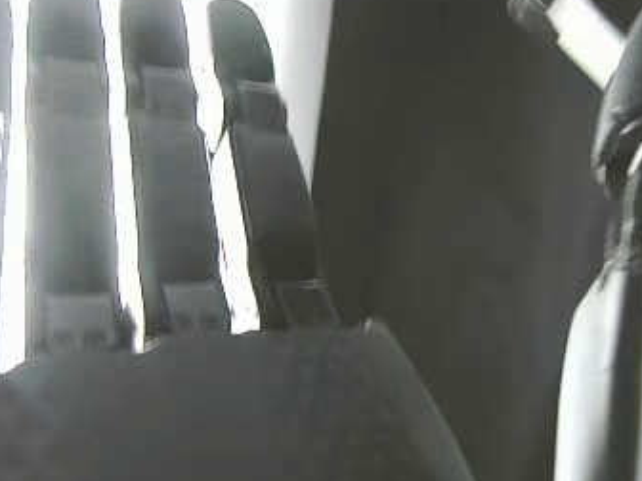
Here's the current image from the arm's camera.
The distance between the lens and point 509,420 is 88 centimetres.
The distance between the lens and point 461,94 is 80 centimetres.
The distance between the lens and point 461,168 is 82 centimetres.
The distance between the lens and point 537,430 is 87 centimetres.
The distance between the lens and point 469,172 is 82 centimetres.
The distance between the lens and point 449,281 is 85 centimetres.
